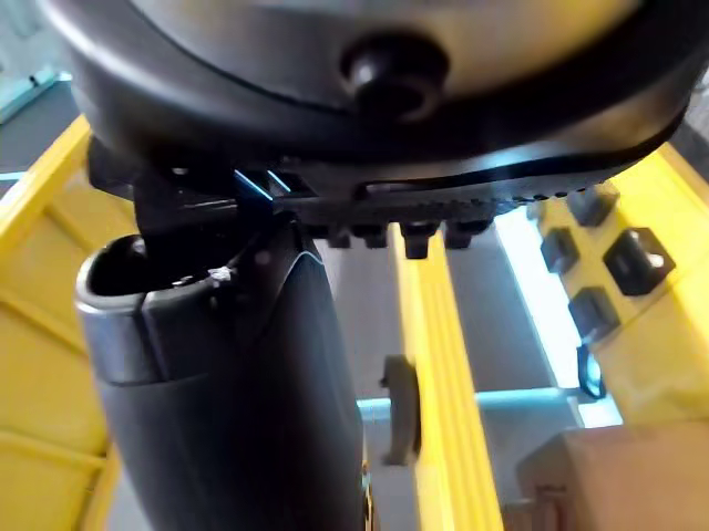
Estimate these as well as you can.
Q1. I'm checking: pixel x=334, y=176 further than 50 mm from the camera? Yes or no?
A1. Yes

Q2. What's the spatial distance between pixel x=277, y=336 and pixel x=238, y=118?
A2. roughly 37 mm

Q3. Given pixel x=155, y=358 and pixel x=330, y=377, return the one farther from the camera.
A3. My answer is pixel x=330, y=377.

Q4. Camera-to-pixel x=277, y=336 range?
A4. 57 mm from the camera.

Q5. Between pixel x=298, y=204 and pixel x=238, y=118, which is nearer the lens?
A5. It's pixel x=238, y=118.

